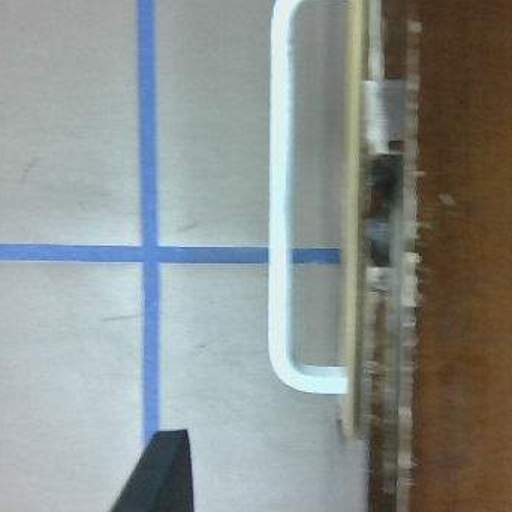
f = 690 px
Q: Should the jaws be shifted right to match up with the curved cream handle?
A. No
B. Yes
A: A.
Q: How far does the hand need to go straight ahead to be even with the curved cream handle?
A. 26.3 cm
B. 17.7 cm
C. 11.9 cm
A: C.
